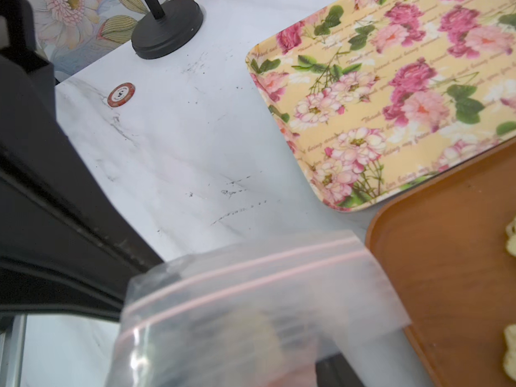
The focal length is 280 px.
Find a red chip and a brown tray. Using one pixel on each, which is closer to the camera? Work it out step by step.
Red chip: at (122, 93), depth ≈ 37.1 cm
Brown tray: at (467, 262), depth ≈ 16.0 cm
Comparison: 16.0 < 37.1
Closer: brown tray
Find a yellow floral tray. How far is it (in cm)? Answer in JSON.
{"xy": [464, 49], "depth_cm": 22.9}
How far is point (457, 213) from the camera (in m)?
0.173
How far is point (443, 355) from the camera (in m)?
0.144
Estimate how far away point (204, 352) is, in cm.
6.4
